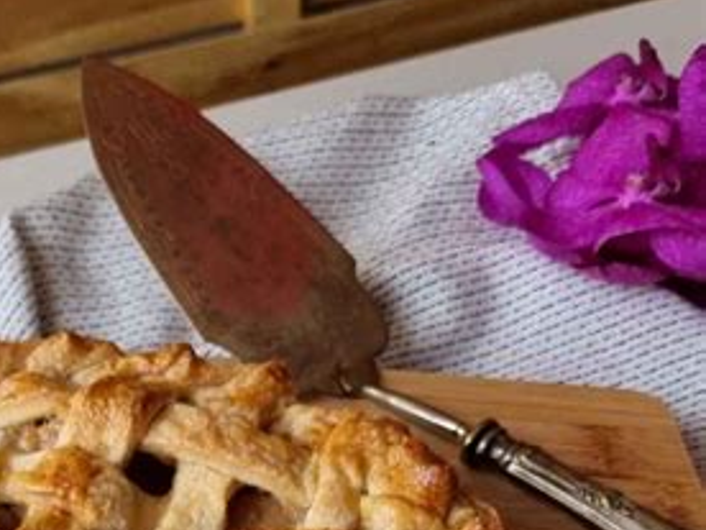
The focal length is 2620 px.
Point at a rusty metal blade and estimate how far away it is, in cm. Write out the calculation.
Location: (228, 234)
Endpoints: (83, 65), (364, 382)
Size in the image = √((364 - 83)² + (382 - 65)²) = 424 px
Actual size ≈ 12.3 cm
Distance = focal length · actual size / size in the image = 2620 · 12.3 / 424 = 76.0 cm
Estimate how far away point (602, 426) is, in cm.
72.9
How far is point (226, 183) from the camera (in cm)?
76.6
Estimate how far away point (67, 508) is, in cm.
65.6
